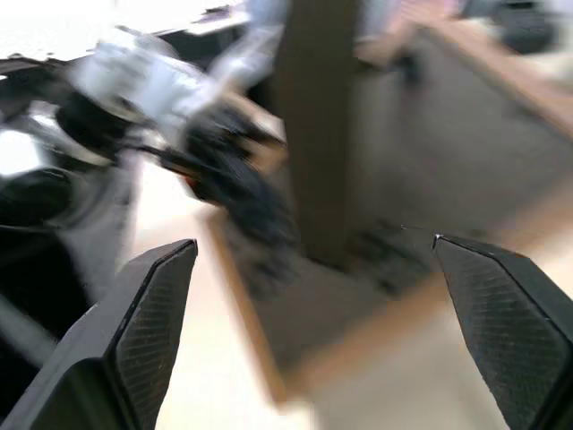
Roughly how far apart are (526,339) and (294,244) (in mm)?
131

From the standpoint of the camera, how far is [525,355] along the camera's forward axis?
0.064 meters

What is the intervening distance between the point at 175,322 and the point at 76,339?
1.03 inches

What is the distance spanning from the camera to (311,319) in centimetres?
16.8

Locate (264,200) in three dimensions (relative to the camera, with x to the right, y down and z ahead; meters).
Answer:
(-0.010, -0.008, 0.196)

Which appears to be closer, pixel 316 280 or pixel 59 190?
pixel 316 280

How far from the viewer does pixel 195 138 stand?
0.738ft

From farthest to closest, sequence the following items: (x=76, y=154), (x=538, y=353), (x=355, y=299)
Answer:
(x=76, y=154), (x=355, y=299), (x=538, y=353)

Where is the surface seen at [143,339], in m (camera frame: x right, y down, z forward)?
(-0.026, 0.024, 0.066)

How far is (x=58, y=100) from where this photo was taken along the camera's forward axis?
11.23 inches

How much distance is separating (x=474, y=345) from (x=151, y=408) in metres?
0.072

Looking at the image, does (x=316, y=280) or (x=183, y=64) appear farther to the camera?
(x=183, y=64)

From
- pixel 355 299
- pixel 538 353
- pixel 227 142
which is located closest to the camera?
pixel 538 353

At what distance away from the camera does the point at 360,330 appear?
0.155 metres

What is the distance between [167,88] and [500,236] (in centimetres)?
22.6

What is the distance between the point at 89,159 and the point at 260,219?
0.210 m

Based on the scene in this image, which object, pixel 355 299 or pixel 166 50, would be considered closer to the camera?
pixel 355 299

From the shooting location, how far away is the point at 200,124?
0.739 ft

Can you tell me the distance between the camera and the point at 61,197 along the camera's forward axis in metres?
0.320

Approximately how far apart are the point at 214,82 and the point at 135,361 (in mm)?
202

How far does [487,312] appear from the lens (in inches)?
3.03

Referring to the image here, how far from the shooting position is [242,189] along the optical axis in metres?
0.204

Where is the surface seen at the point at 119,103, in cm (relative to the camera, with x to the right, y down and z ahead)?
(-12.7, -8.6, 27.3)
